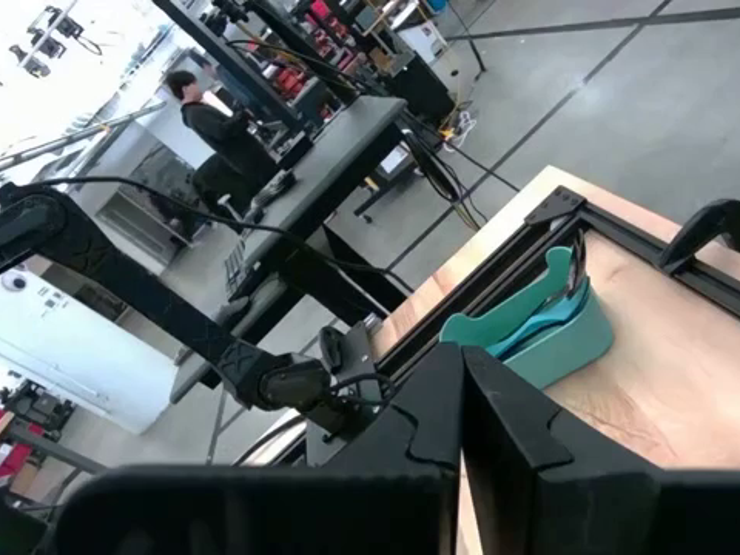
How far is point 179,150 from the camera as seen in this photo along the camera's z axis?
15.091ft

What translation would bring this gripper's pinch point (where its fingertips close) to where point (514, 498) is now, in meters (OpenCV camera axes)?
(-0.001, 0.011, -0.043)

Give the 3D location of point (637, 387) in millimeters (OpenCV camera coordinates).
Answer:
(207, 85, 369)

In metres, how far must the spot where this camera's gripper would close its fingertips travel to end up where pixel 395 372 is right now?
0.532

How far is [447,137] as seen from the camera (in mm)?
3600

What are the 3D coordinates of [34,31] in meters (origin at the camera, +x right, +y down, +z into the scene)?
(-2.458, -1.814, 3.904)

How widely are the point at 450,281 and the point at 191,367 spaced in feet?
2.044

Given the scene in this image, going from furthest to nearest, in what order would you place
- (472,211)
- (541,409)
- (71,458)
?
(71,458) > (472,211) > (541,409)

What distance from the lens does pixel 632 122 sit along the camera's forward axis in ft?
7.126

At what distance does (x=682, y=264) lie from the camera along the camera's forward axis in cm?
38.2

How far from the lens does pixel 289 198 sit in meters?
1.120

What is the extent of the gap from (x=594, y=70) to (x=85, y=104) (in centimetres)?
381.0

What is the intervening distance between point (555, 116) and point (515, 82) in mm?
840

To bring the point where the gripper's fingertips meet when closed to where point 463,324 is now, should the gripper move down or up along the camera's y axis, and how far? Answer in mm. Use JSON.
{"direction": "down", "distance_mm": 29}

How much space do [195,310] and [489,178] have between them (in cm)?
251.3

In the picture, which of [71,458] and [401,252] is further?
[71,458]

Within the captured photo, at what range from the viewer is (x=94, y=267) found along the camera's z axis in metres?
0.487

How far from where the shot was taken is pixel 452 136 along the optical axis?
3.633 metres

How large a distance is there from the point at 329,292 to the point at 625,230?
71.4cm

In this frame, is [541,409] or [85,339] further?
[85,339]

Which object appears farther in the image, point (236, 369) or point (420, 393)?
point (236, 369)

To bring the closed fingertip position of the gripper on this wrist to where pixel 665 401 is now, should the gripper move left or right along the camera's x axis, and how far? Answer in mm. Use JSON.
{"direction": "right", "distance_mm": 194}

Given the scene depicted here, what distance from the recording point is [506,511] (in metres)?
0.068

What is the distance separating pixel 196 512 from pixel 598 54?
3370 mm

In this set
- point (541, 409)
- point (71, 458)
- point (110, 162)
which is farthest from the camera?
point (110, 162)

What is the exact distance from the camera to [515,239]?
0.588m

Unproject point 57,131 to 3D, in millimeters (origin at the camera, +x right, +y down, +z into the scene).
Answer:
(-2428, -1140, 4123)
